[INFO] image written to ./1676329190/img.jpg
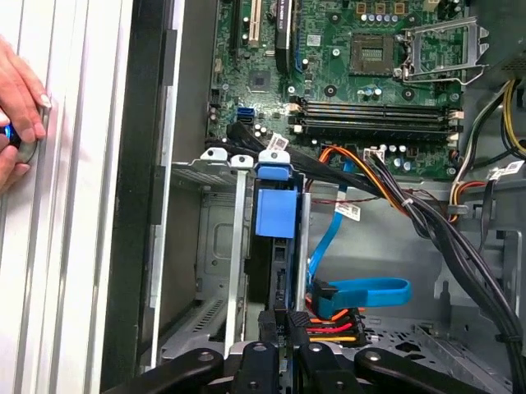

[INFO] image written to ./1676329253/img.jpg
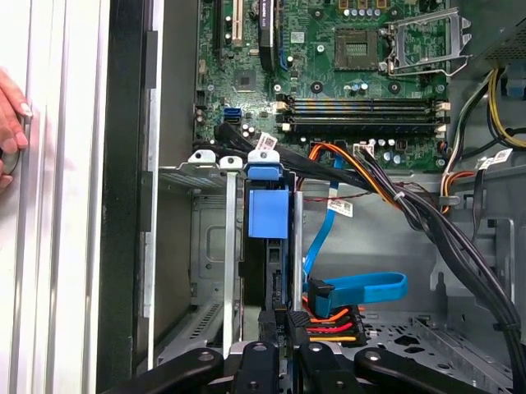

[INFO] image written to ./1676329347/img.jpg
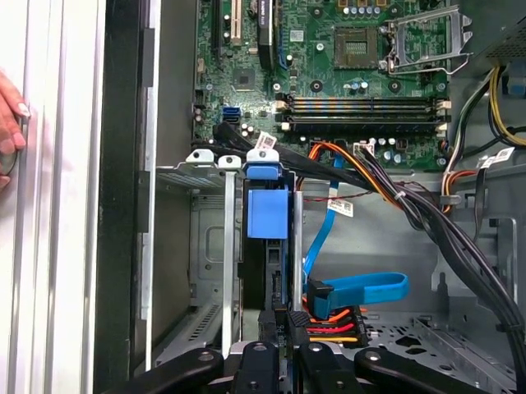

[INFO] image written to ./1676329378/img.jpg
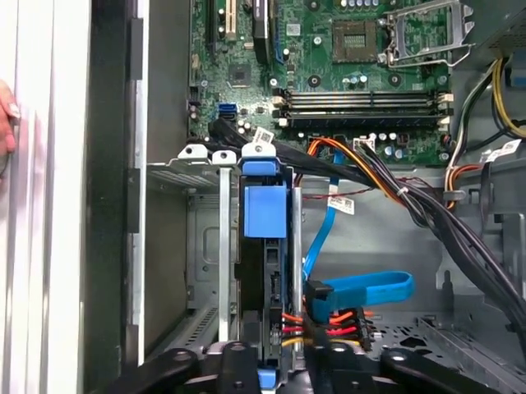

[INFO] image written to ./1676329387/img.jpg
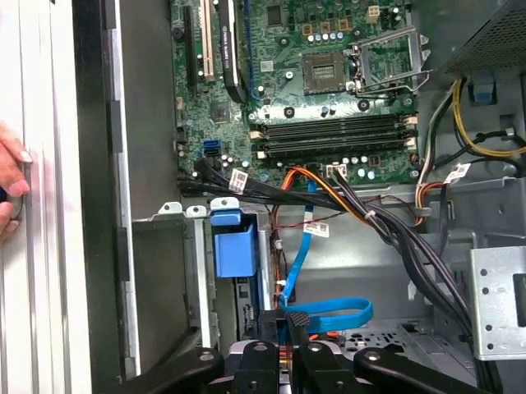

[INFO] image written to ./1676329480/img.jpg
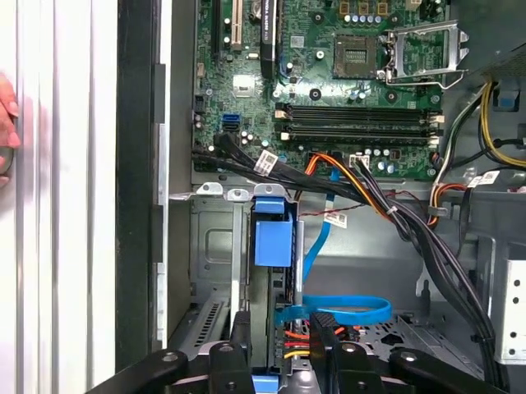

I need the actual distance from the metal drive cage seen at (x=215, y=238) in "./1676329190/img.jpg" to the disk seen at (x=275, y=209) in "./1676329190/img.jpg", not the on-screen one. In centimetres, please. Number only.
17.4

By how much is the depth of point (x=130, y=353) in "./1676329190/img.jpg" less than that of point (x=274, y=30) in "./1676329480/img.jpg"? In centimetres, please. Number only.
8.6

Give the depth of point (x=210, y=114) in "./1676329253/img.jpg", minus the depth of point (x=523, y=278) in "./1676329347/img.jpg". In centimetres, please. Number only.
11.6

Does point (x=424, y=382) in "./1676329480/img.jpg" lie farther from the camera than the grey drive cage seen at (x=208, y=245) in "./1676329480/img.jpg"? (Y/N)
N

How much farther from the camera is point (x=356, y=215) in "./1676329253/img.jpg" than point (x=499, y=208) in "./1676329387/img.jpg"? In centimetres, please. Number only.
13.2

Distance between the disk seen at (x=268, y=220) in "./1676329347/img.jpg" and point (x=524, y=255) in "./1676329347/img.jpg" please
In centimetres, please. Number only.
17.1

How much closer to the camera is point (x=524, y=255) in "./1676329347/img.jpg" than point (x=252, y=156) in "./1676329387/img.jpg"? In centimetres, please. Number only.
13.5

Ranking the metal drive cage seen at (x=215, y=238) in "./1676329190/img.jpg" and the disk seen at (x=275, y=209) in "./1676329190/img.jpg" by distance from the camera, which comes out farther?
metal drive cage

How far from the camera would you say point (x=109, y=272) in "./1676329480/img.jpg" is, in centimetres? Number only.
35.9

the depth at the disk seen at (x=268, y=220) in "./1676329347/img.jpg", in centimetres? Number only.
17.7

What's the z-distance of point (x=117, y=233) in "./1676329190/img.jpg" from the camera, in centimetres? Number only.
17.3

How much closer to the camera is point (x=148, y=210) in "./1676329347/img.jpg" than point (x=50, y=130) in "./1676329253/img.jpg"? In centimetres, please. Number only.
19.0

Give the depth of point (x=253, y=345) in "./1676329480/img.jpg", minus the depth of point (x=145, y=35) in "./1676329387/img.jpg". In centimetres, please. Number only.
-6.6

